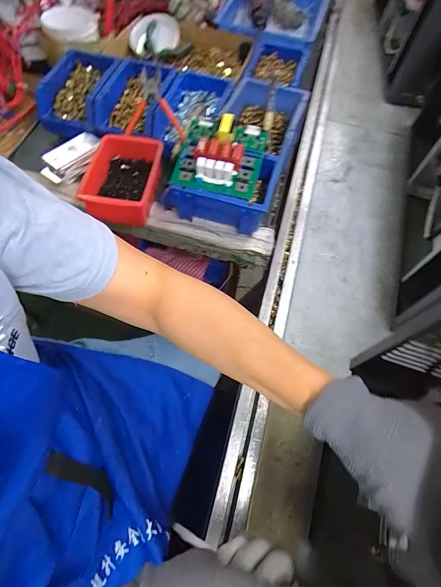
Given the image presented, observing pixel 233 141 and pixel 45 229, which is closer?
pixel 45 229

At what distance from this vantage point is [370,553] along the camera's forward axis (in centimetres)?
32.6

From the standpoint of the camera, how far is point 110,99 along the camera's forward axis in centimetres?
56.2

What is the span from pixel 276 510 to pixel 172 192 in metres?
0.41

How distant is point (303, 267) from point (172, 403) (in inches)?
11.84

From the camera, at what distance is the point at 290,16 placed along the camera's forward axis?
0.73 m

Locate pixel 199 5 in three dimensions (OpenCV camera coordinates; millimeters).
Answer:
(-48, -660, 715)

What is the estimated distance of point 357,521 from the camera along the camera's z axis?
34.4 cm

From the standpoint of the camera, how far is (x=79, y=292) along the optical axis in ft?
0.87

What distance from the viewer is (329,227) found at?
0.53 metres

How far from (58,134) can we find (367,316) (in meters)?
0.59

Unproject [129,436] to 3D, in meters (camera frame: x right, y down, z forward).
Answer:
(-0.133, 0.209, 0.457)

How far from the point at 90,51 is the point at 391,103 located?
639mm

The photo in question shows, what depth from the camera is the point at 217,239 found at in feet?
1.56

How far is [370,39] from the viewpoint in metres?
0.85

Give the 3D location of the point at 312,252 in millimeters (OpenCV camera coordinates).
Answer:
(149, -67, 506)

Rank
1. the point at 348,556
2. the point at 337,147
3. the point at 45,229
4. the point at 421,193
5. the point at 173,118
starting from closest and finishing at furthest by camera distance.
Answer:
1. the point at 45,229
2. the point at 348,556
3. the point at 173,118
4. the point at 421,193
5. the point at 337,147

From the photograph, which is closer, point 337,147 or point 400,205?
point 400,205

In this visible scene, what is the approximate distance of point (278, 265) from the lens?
493mm

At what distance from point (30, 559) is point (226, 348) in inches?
12.63

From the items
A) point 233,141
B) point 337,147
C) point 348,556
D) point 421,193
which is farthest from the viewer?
point 337,147

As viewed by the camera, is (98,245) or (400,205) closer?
(98,245)

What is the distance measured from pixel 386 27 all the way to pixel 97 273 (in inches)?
40.32
